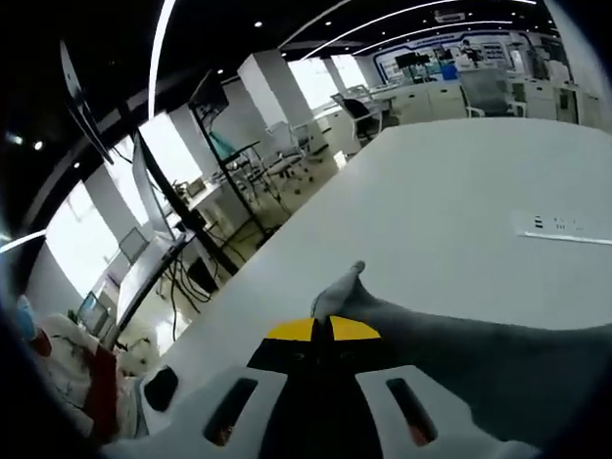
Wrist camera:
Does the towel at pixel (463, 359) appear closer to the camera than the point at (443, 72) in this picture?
Yes
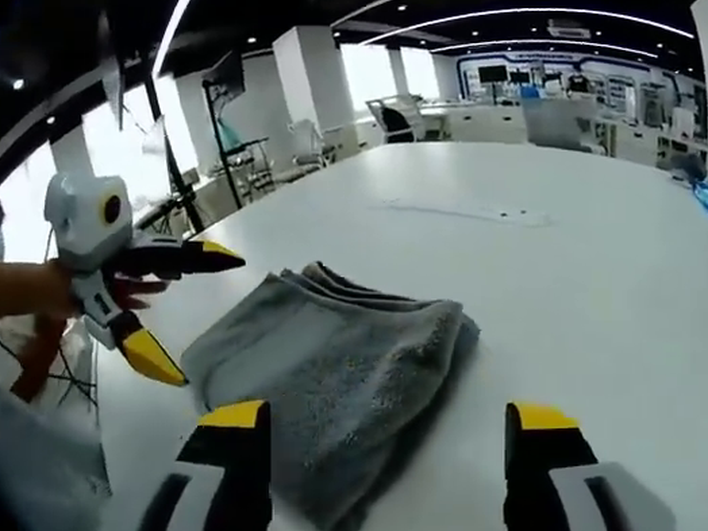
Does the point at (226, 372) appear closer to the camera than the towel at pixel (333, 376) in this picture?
No
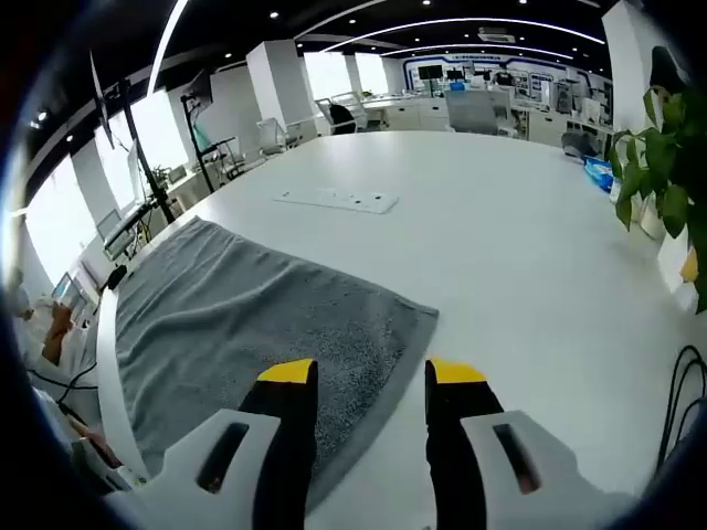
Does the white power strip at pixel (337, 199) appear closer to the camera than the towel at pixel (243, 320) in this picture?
No
